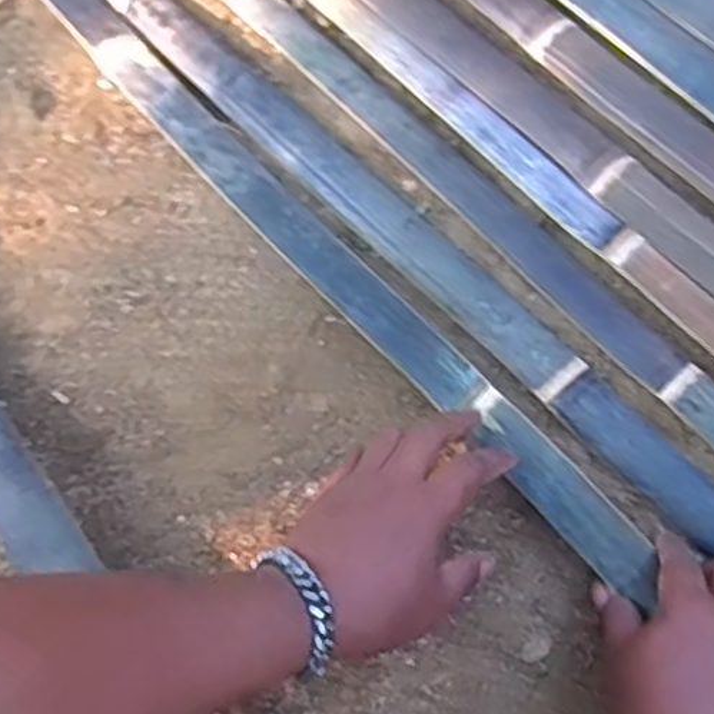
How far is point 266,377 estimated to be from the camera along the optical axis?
609mm

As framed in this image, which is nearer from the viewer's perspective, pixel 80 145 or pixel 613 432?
pixel 613 432

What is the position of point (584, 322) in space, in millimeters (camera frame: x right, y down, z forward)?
(154, -23, 584)

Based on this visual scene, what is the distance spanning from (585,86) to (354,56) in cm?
18.1

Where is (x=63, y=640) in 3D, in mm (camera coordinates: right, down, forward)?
(-99, 97, 308)

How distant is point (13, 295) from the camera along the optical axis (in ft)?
2.19

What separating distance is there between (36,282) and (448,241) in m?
0.30

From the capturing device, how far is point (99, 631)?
1.052 feet

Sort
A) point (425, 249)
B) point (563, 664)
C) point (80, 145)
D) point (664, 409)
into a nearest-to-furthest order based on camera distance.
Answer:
point (563, 664), point (664, 409), point (425, 249), point (80, 145)

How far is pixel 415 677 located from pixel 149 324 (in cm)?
30.6

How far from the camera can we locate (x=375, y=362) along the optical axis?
0.60m

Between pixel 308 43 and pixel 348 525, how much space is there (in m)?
0.41

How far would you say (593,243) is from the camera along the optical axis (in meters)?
0.59

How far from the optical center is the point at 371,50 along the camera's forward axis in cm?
68.9

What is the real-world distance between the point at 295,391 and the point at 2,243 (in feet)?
0.86

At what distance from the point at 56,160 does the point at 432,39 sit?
0.30 metres

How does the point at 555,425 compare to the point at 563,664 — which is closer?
the point at 563,664

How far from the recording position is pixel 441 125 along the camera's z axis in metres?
0.67

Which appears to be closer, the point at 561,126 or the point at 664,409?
the point at 664,409

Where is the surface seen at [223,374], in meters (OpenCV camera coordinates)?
(-0.090, 0.012, 0.619)

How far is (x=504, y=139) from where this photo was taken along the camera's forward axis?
641 millimetres

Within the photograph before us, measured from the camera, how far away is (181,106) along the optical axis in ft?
2.27

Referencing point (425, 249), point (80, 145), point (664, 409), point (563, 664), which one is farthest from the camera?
point (80, 145)
